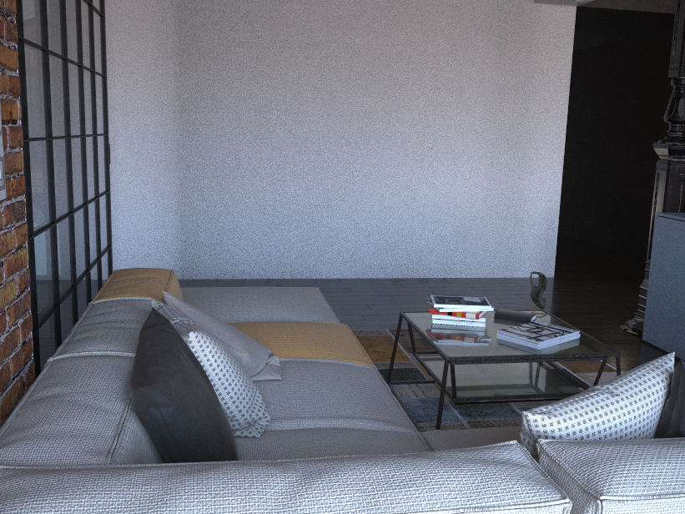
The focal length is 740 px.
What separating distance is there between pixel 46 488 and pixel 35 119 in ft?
7.27

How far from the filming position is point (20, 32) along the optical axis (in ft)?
9.35

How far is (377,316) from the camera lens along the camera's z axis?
5176 millimetres

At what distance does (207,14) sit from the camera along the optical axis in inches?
235

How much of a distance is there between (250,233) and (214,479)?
508 cm

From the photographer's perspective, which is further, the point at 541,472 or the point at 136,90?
the point at 136,90

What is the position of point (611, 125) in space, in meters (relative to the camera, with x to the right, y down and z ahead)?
(3.19, -1.56, 8.70)

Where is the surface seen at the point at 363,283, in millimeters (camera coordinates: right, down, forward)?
(179, 225, 6313)

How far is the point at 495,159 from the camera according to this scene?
655 cm

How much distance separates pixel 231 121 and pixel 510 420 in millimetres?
3756

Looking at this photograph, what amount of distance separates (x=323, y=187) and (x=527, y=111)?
194cm

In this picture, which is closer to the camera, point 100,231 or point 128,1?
point 100,231

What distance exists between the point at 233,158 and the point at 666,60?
15.3ft

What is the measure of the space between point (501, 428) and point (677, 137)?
127 inches

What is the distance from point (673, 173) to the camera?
474 centimetres

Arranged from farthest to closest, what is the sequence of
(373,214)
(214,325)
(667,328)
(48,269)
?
(373,214)
(667,328)
(48,269)
(214,325)

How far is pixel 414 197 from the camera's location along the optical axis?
648cm

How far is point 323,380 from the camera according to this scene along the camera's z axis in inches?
100

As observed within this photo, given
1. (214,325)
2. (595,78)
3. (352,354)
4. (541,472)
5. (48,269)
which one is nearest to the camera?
(541,472)

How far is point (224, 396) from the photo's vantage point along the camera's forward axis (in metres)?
2.08

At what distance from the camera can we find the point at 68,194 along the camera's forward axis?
3.76m

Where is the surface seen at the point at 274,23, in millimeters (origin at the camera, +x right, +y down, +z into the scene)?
(-543, -1882, 6050)

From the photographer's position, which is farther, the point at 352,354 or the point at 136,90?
the point at 136,90
